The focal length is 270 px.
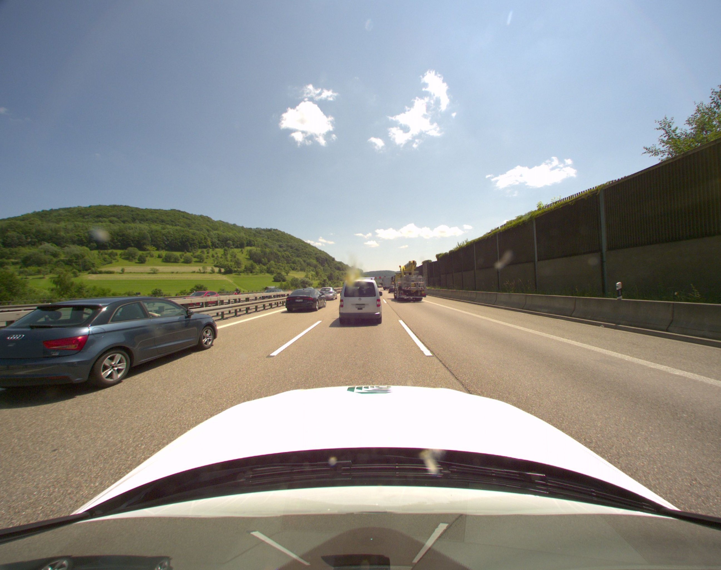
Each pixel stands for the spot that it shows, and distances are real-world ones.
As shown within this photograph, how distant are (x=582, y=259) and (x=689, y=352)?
861cm

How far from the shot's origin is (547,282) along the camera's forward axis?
1589 centimetres

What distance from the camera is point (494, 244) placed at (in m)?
22.3

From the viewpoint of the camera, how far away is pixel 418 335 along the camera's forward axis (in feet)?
26.5

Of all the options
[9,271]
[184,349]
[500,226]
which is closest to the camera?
[184,349]

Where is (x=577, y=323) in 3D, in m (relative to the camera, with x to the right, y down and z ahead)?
(7.92, 1.47, 10.07)

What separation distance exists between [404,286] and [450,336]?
16965mm

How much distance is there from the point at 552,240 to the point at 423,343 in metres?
12.8

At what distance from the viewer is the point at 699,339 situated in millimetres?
6598

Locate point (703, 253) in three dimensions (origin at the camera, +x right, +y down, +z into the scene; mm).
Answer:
(10422, -908, 8330)

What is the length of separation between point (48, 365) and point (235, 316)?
1184cm

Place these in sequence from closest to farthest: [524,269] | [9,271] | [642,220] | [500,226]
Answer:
[642,220]
[524,269]
[500,226]
[9,271]

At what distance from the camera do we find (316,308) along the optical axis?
16.7m

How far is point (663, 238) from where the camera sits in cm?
946

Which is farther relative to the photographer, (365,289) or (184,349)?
(365,289)

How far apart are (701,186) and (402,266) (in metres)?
23.0

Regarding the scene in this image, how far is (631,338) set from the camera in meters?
7.19

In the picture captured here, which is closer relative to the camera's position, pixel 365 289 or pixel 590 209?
pixel 365 289

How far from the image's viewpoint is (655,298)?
30.4 feet

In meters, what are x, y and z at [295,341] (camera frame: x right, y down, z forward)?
(-1.99, 1.61, 7.65)

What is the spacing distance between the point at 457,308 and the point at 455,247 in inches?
817

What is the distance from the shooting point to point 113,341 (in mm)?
4249

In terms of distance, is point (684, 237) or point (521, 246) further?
point (521, 246)
